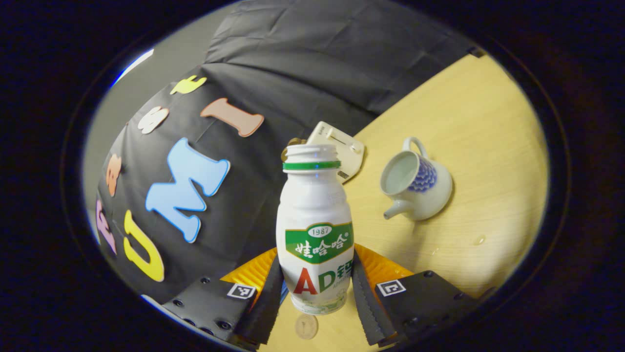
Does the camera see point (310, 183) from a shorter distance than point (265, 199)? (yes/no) Yes
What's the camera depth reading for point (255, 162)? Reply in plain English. Roughly 53.5 centimeters from the viewpoint.
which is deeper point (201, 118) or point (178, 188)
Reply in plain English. point (201, 118)
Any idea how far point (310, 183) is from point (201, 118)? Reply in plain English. It's about 70.5 centimeters.
